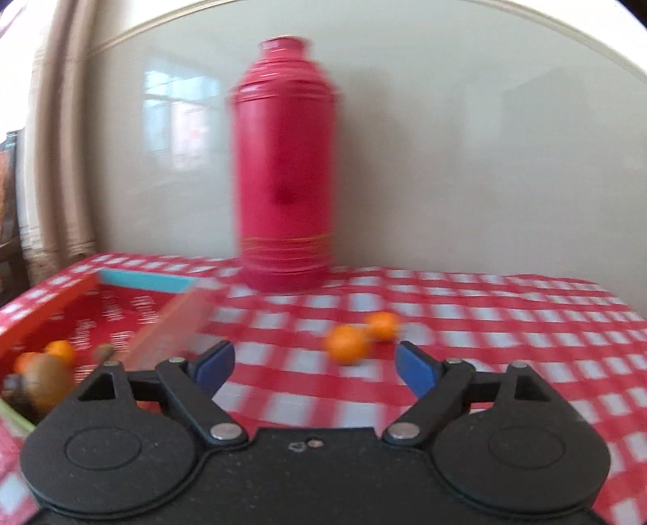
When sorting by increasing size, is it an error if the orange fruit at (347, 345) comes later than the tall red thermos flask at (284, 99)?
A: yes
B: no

A

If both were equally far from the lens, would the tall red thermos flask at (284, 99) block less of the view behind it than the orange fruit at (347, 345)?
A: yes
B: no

B

